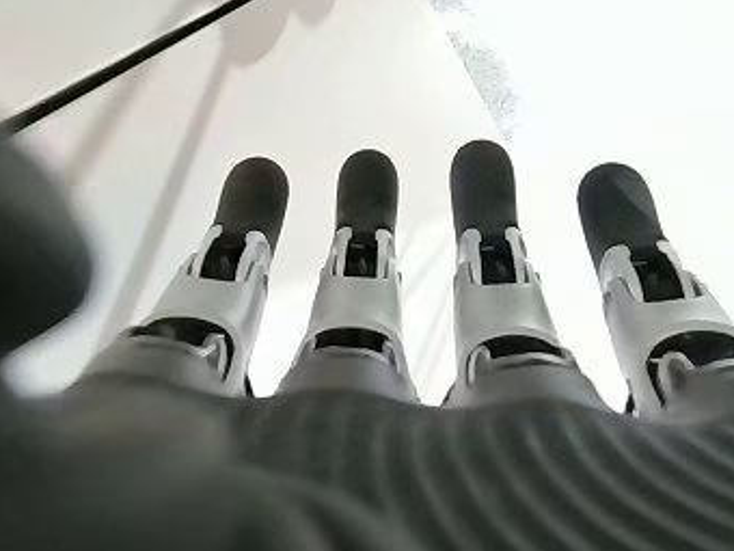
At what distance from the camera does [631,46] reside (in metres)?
0.444

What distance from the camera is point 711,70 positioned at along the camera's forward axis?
0.447 m

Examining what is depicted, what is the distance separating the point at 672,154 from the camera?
48.3 centimetres

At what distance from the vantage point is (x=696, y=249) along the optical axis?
52.3cm

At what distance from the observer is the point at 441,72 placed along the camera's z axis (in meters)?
0.361

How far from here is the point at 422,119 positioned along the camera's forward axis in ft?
1.083

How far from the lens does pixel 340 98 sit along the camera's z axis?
272 mm

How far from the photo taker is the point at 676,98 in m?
0.459
